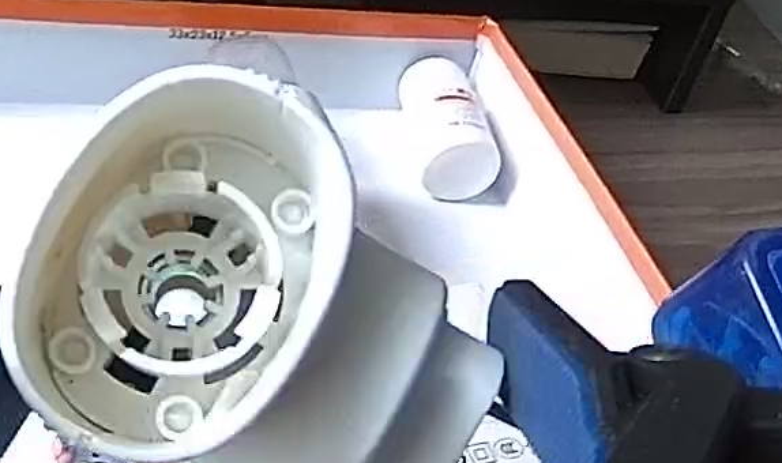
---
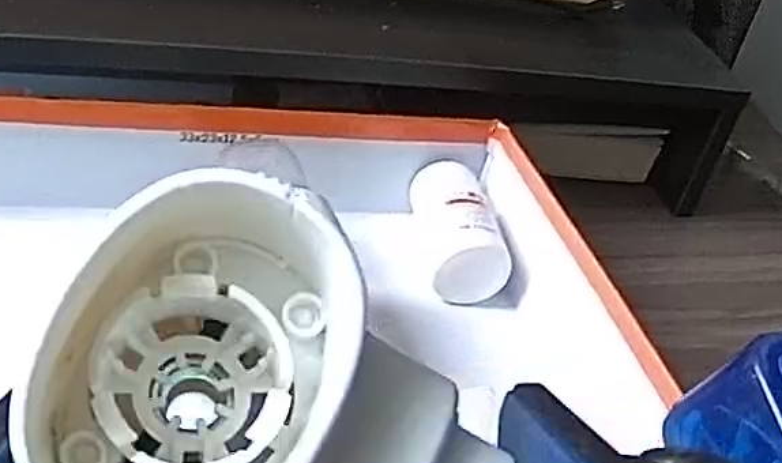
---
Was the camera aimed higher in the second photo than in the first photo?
yes
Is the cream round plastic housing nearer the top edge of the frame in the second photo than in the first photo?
no
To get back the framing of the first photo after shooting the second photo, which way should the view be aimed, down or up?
down
